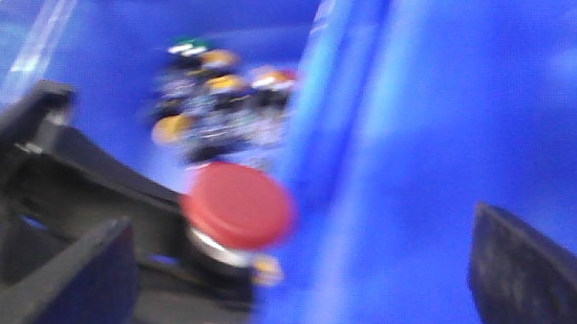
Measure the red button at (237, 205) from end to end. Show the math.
Actual size ≈ 3.7 cm
Edge pixels: (193, 179), (284, 233)
Apparent size = sqrt((284 - 193)^2 + (233 - 179)^2) = 106 px
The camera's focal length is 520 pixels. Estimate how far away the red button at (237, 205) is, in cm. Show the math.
Depth = focal length * actual size / apparent size = 520 * 3.7 / 106 = 18.2 cm
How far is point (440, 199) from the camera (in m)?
0.253
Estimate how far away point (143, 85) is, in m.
0.657
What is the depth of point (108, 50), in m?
0.626
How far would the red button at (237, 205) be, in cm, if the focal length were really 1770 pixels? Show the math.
Depth = focal length * actual size / apparent size = 1770 * 3.7 / 106 = 61.8 cm
